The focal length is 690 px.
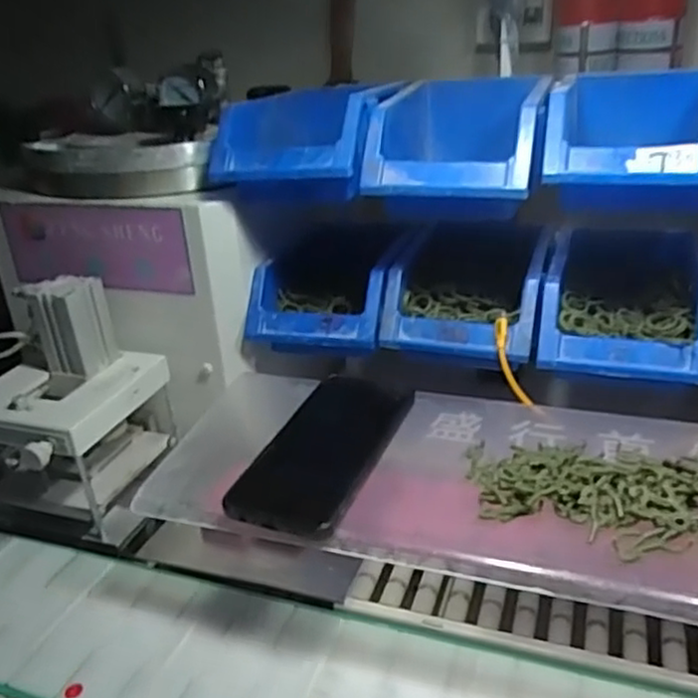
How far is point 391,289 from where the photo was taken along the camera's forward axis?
568 millimetres

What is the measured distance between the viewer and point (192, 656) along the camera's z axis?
0.45 m

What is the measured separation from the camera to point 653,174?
17.43 inches

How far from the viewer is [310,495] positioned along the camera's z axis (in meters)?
0.43

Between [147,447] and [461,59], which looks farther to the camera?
[461,59]

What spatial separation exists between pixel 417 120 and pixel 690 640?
44.7 cm

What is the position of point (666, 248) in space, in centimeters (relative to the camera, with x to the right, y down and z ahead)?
(27.7, -8.8, 59.9)

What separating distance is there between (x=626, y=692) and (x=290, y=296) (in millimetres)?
409

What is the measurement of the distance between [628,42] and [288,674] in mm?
672

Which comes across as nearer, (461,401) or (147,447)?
(461,401)

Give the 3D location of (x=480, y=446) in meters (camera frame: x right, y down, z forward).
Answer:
(0.089, 0.066, 0.462)

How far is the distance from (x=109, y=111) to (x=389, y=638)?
1.736 ft

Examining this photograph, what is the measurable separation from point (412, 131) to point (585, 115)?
0.14 meters

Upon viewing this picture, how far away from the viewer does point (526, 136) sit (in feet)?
1.57

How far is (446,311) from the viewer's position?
571 mm

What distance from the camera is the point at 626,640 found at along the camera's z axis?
0.45 meters

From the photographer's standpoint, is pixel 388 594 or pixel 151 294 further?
pixel 151 294

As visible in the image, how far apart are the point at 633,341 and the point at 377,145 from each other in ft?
0.79

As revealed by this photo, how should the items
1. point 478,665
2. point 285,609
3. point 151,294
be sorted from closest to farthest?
point 478,665, point 285,609, point 151,294

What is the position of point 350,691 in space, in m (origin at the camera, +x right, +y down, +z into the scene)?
(0.001, 0.205, 0.413)

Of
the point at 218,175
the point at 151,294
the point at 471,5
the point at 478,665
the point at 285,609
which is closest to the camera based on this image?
the point at 478,665

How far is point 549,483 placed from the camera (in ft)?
1.36

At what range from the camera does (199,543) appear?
0.56 meters
